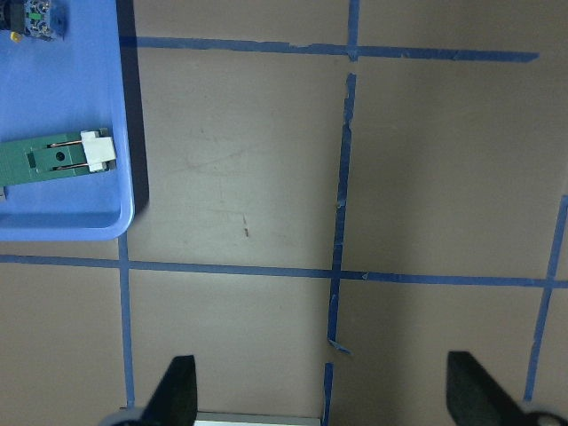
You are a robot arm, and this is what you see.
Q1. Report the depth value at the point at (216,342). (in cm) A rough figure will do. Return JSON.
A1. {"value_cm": 49}

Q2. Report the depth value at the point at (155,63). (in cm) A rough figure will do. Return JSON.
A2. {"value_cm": 42}

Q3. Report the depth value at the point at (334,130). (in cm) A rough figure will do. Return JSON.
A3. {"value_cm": 43}

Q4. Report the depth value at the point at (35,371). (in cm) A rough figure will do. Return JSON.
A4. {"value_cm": 50}

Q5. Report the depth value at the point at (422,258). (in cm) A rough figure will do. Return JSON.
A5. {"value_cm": 46}

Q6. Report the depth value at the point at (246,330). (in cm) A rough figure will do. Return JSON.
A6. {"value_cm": 49}

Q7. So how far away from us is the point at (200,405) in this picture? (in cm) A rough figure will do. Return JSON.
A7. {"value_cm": 51}

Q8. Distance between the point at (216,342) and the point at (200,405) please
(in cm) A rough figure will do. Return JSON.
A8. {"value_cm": 9}

